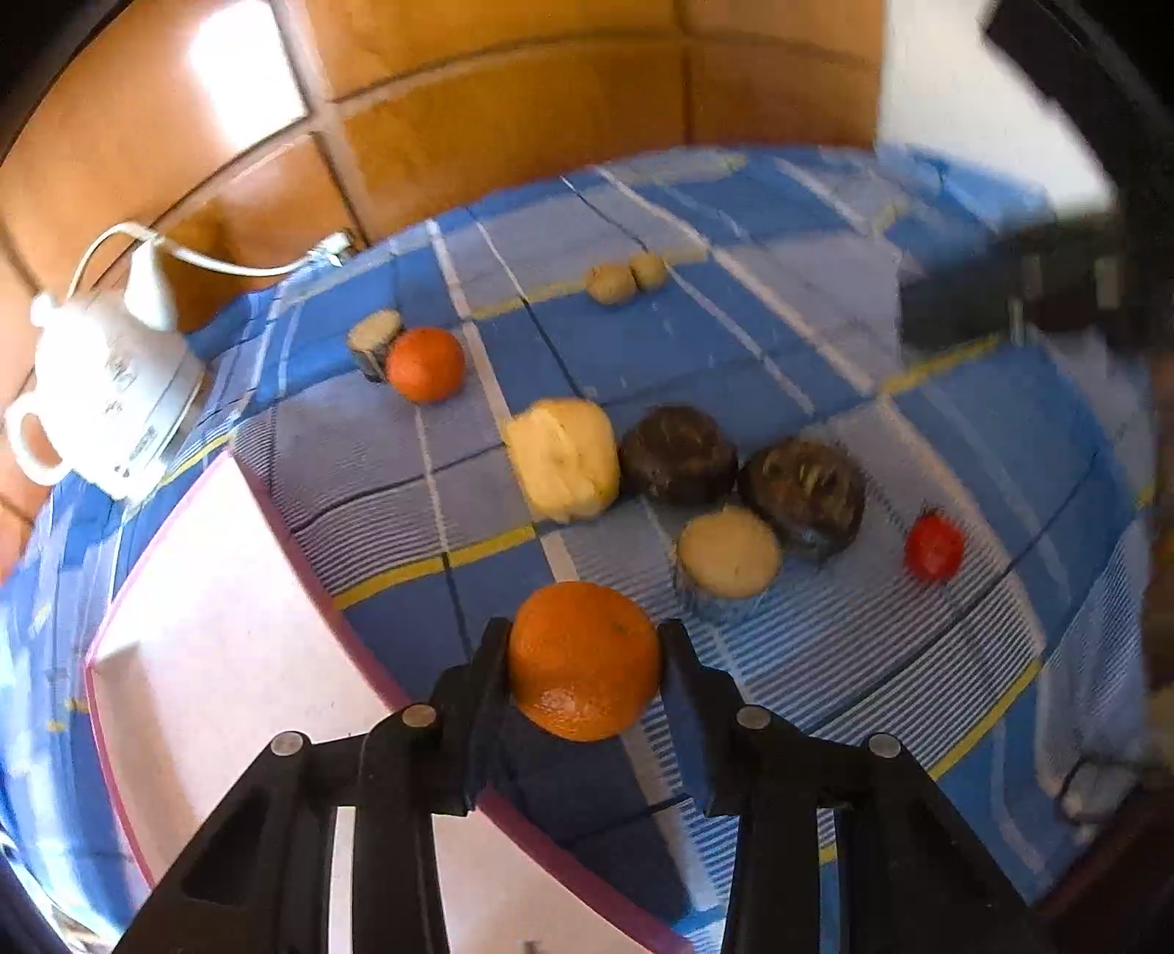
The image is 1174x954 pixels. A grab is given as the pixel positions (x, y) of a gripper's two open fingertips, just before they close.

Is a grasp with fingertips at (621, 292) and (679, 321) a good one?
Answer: No

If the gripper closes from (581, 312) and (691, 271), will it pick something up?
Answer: No

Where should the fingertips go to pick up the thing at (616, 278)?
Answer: [[583, 301], [667, 263]]

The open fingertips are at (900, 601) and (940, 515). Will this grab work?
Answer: Yes

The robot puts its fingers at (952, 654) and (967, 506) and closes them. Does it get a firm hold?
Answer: No

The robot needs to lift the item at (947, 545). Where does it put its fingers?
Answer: [[889, 509], [956, 607]]

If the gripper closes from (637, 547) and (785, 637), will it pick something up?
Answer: Yes

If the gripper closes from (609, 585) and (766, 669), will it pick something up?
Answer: No

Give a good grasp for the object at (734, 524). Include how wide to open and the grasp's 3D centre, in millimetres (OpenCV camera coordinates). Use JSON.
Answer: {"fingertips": [[647, 541], [796, 602]], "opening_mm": 56, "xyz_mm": [46, 20, 146]}

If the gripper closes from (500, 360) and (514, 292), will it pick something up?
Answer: No

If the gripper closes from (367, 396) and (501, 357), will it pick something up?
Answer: Yes

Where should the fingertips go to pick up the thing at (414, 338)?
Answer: [[379, 404], [485, 349]]

